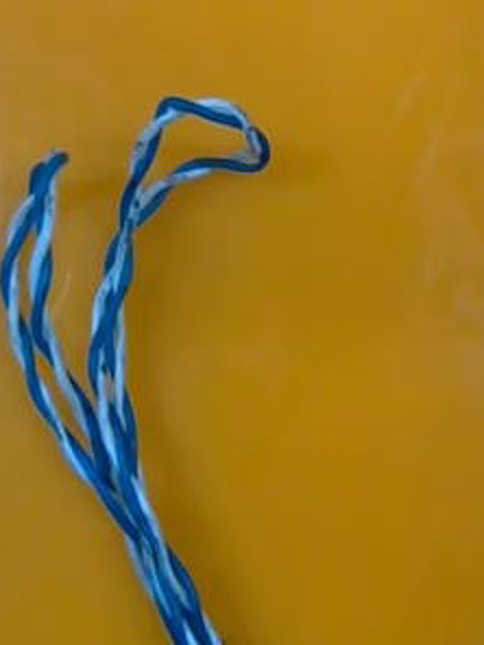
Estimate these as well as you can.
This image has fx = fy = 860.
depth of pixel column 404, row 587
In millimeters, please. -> About 103 mm.
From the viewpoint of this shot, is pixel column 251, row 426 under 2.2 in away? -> nope
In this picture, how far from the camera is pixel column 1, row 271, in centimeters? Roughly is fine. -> That's 11 cm.
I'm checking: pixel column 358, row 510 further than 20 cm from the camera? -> nope
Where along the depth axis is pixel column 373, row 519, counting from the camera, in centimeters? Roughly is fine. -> Somewhere near 10 cm.
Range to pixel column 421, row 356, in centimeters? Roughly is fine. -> Close to 10 cm.
